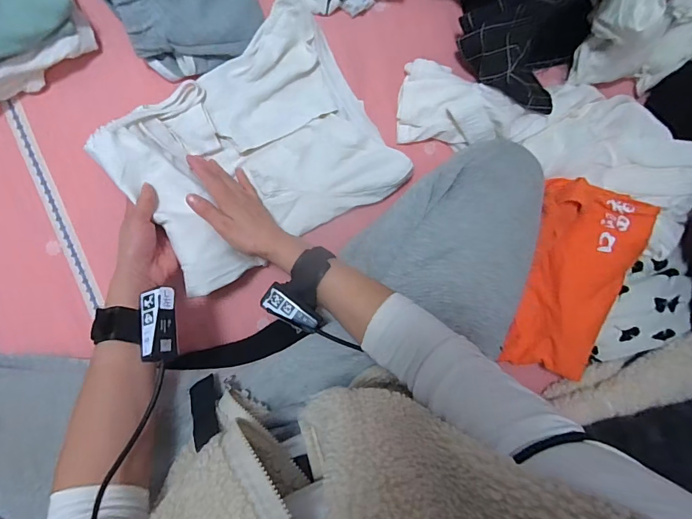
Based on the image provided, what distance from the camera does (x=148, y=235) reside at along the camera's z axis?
0.439 meters

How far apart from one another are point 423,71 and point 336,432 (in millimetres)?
473

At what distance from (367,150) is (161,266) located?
29.6cm

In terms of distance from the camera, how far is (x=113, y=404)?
36.6 cm

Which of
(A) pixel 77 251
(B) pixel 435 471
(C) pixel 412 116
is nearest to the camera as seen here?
(B) pixel 435 471

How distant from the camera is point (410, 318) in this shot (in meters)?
0.408

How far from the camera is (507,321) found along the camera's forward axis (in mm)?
505

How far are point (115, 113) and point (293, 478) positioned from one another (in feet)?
1.580

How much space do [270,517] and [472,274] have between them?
0.329 metres

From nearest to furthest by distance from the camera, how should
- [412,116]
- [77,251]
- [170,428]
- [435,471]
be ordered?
[435,471]
[170,428]
[77,251]
[412,116]

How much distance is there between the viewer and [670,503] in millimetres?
219

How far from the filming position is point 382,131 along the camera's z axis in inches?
22.93

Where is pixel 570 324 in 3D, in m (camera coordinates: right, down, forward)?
(0.296, 0.087, 0.584)

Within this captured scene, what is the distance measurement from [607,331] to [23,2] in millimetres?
838

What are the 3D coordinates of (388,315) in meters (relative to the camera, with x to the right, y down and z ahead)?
(0.041, 0.055, 0.412)

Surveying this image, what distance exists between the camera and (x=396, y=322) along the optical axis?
40.7 cm

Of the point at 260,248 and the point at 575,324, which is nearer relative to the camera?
the point at 260,248

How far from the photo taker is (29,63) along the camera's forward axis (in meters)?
0.443

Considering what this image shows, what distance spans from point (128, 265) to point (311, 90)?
327mm

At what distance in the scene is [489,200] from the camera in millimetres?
476

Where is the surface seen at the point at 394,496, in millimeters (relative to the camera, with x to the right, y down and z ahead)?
(26, 131, 233)

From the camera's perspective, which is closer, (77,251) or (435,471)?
(435,471)

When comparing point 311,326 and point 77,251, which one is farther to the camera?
point 77,251
